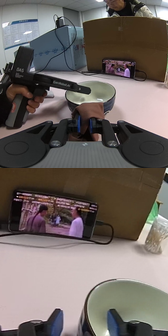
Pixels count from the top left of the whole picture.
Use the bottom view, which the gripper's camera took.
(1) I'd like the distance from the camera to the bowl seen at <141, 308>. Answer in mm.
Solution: 176
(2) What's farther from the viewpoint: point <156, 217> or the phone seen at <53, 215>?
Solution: point <156, 217>
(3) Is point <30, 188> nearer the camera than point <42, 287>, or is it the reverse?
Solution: point <42, 287>
